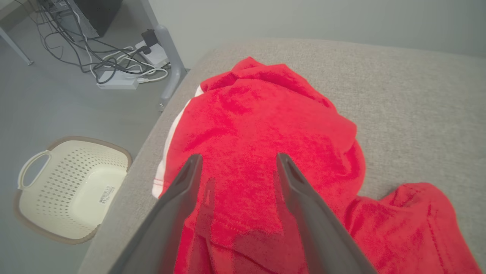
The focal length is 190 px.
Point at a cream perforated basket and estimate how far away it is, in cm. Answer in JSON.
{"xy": [71, 186], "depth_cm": 57.9}
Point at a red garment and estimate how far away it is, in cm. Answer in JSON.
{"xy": [266, 129], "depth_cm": 14.0}
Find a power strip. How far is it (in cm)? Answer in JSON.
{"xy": [118, 72], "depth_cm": 91.0}
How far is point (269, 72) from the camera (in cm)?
16.7
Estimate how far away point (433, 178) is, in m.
0.142
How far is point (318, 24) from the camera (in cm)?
46.9
